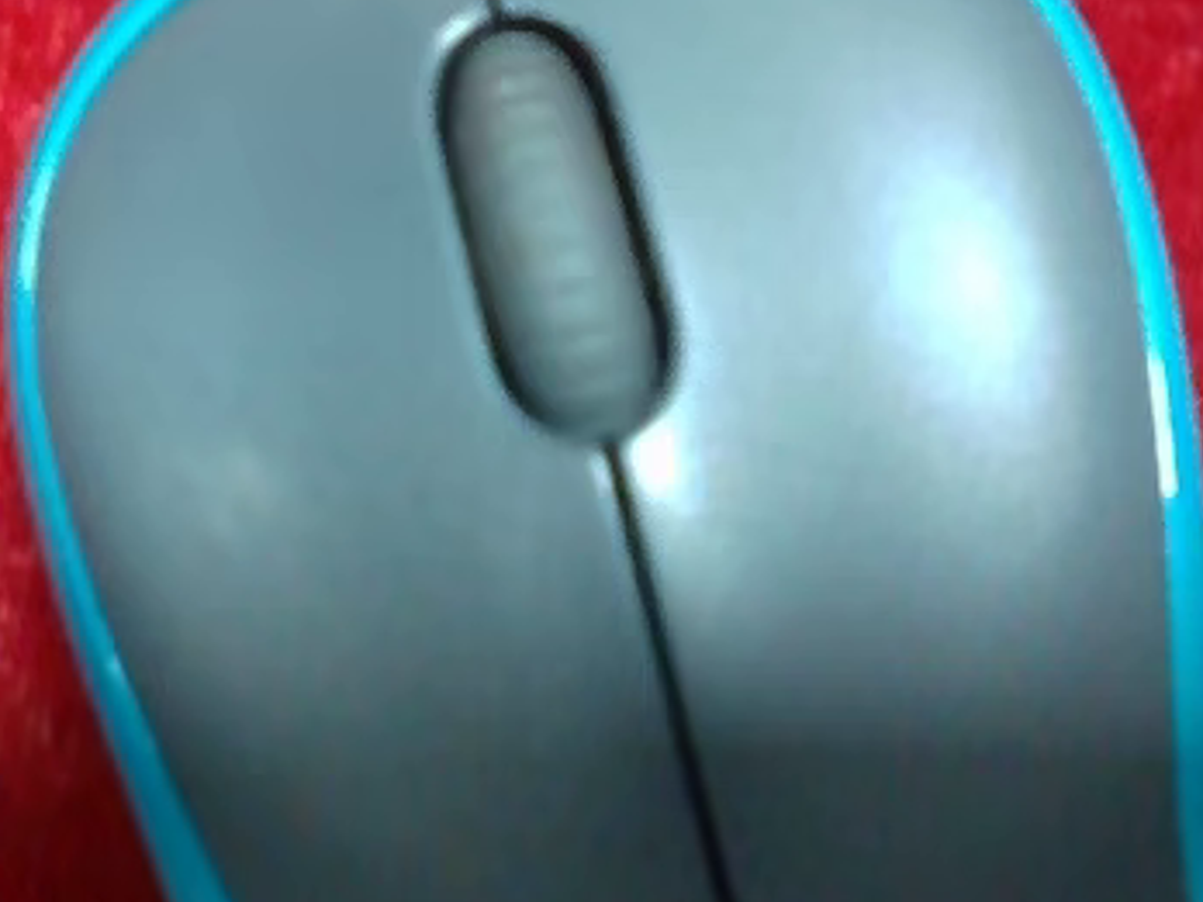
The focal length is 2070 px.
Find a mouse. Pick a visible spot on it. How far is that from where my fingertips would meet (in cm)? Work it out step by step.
Where the fingertips would meet: pixel (520, 821), depth: about 12.0 cm
Mouse: pixel (603, 406), depth: about 10.0 cm
Forward = object depth - fingertip depth = 10.0 - 12.0 = -2.0 cm
Right of the fingertips: about 0.3 cm
Down from the fingertips: about -2.5 cm
Total distance = sqrt(forward^2 + right^2 + down^2) = sqrt((-2.0)^2 + 0.3^2 + (-2.5)^2) = 3.2 cm
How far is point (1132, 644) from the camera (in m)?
0.103
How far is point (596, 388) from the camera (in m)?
0.100
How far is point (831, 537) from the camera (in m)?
0.100
